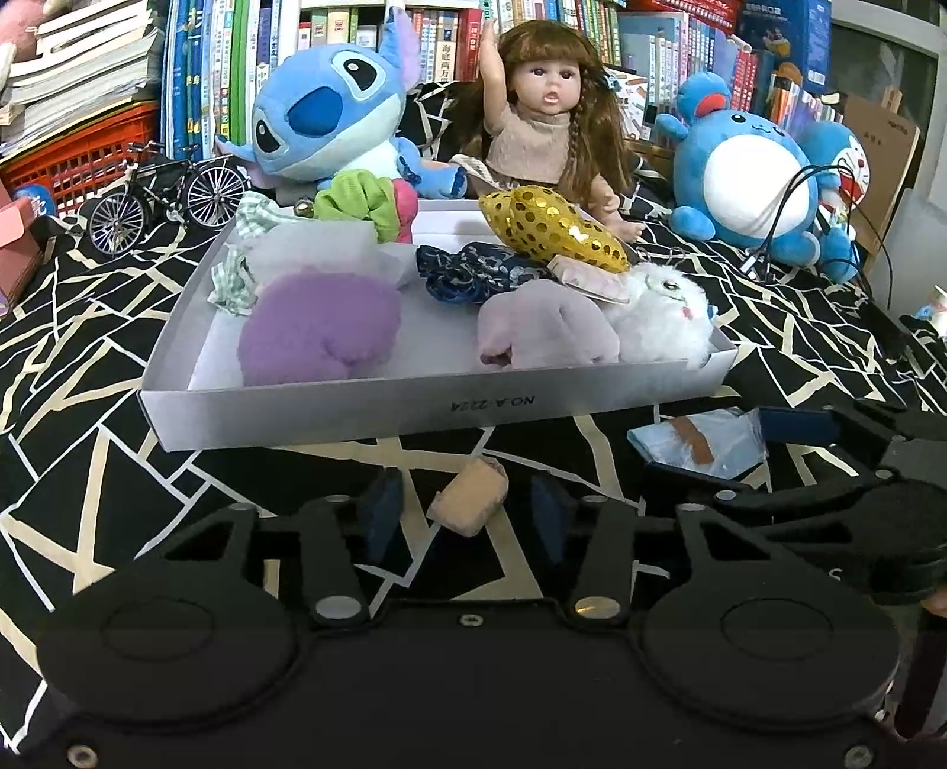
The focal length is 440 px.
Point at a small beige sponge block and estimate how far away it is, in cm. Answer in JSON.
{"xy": [472, 497], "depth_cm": 16.0}
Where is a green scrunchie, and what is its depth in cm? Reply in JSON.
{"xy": [356, 196], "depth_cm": 26.4}
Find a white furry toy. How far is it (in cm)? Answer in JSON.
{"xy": [666, 321], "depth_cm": 22.2}
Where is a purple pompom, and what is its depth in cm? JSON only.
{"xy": [313, 324], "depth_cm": 18.6}
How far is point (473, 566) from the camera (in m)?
0.149
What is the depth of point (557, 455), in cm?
19.1
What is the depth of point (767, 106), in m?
0.537
